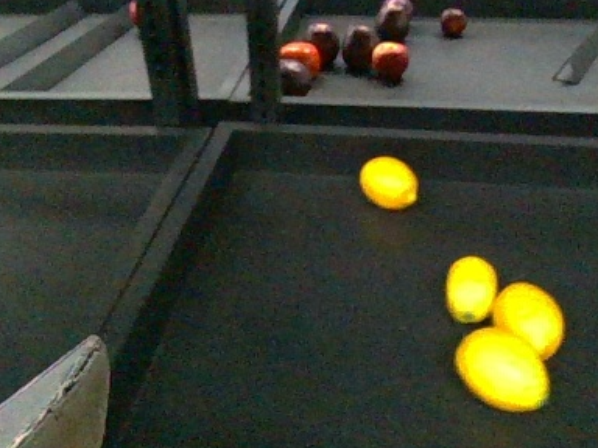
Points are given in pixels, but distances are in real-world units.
From the spot at pixel (419, 318) to the spot at pixel (422, 227) it is 184 millimetres.
In this image, the spot at pixel (422, 227) is behind the spot at pixel (112, 291) by roughly 190 millimetres.
Of the spot at pixel (176, 72) and the spot at pixel (534, 363), nearest the camera position is the spot at pixel (534, 363).
The spot at pixel (419, 318) appears at a camera distance of 705 millimetres.
The spot at pixel (457, 325) is at a depth of 691 millimetres.
